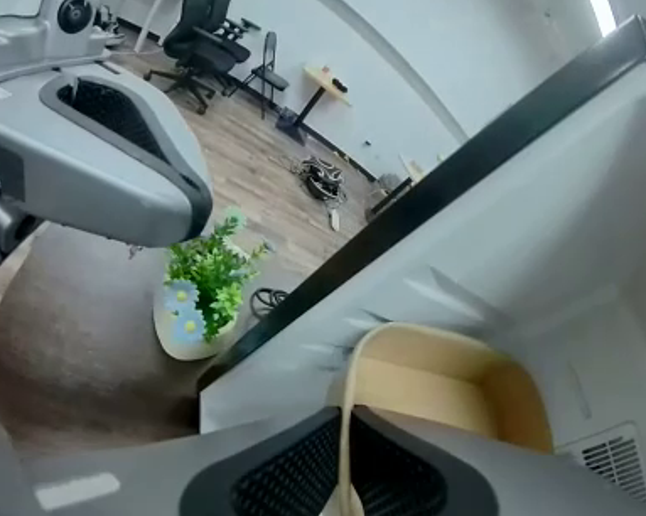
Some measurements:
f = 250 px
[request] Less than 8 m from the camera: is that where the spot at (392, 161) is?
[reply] Yep
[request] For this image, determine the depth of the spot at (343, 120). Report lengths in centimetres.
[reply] Roughly 304.1 cm
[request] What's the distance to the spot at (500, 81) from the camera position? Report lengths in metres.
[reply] Roughly 2.412 m
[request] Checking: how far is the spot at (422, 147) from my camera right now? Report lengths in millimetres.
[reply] Roughly 3238 mm
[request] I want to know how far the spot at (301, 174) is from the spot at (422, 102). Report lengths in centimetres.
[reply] Roughly 182.7 cm
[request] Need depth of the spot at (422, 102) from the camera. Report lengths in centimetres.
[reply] Roughly 278.3 cm
